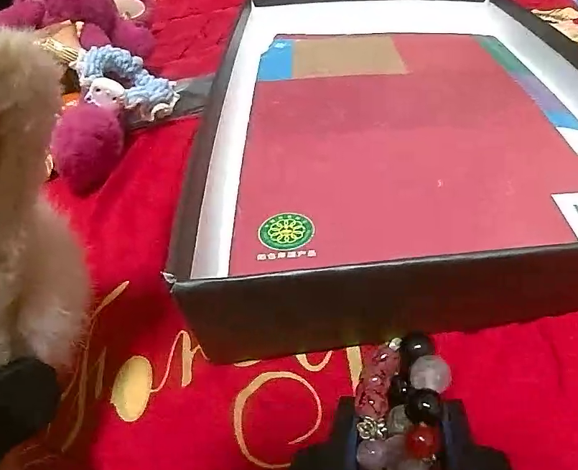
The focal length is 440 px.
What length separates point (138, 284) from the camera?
16.1cm

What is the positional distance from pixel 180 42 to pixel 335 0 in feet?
0.471

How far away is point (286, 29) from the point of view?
1.053ft

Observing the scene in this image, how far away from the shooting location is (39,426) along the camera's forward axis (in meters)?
0.094

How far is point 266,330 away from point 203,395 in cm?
3.0

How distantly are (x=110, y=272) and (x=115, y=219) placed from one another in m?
0.033

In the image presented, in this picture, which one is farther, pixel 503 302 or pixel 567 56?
pixel 567 56

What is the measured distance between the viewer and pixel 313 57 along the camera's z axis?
28.3 centimetres

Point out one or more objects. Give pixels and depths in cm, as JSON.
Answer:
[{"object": "red booklet", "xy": [401, 157], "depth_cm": 18.8}, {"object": "shallow black box", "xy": [459, 308], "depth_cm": 11.9}]

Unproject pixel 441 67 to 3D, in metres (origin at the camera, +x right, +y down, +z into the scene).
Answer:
(0.091, -0.110, 0.258)

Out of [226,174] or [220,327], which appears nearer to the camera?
[220,327]

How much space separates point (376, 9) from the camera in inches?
13.04

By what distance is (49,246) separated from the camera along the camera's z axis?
0.304ft

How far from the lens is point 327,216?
16.5 centimetres

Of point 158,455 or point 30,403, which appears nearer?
point 30,403

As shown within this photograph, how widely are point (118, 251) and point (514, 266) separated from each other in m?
0.149

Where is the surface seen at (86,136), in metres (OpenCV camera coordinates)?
(-0.101, -0.050, 0.197)

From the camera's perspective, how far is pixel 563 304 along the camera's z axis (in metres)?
0.121
